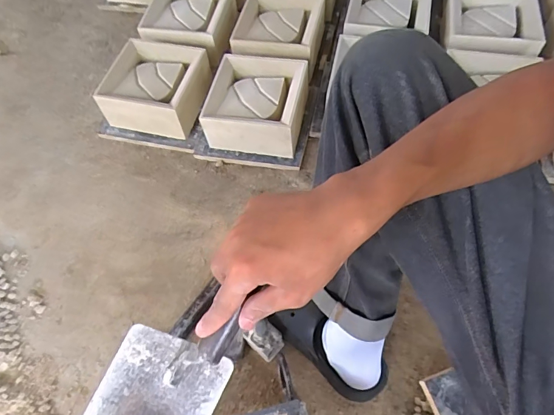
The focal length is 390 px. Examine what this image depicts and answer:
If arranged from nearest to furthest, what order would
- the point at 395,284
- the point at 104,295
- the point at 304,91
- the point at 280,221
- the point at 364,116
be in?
the point at 280,221 → the point at 364,116 → the point at 395,284 → the point at 104,295 → the point at 304,91

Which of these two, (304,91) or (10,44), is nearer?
(304,91)

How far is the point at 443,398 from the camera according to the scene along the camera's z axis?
1.560 feet

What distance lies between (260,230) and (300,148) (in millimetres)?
633

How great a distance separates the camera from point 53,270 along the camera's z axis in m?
0.79

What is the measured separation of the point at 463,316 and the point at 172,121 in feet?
2.35

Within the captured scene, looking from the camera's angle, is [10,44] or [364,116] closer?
[364,116]

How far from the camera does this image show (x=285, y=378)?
1.866ft

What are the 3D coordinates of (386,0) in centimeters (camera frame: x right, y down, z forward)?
(28.7, -54.1, 102.2)

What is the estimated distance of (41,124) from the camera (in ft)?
3.13

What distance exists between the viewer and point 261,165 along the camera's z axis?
88.5 cm

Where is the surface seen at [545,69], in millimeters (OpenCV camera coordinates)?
(225, -116, 328)

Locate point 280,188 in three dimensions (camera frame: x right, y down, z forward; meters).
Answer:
(0.007, -0.041, 0.871)

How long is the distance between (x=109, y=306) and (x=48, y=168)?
38.3cm

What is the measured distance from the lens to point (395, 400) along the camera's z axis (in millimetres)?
640

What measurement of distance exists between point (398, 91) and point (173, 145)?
670 mm

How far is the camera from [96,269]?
785 mm

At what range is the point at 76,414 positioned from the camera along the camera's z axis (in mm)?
659

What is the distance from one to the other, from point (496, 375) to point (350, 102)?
0.962 feet

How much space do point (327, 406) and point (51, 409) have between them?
46.5cm

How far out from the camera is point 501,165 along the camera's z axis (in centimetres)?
31.5

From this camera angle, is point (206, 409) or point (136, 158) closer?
point (206, 409)

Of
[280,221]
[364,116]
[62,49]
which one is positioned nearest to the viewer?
[280,221]
